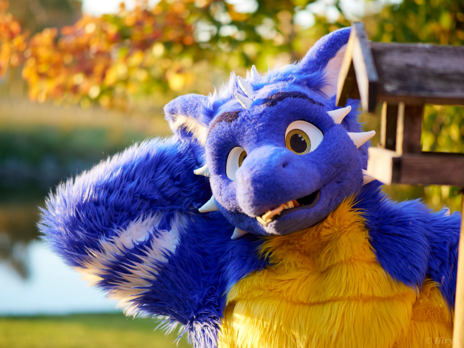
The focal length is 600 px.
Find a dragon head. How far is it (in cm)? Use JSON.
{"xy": [278, 143], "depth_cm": 114.6}
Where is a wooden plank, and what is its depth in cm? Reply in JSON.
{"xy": [360, 71], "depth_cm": 95.6}
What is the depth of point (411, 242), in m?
1.20
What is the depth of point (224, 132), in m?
1.18
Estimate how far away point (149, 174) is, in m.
1.38
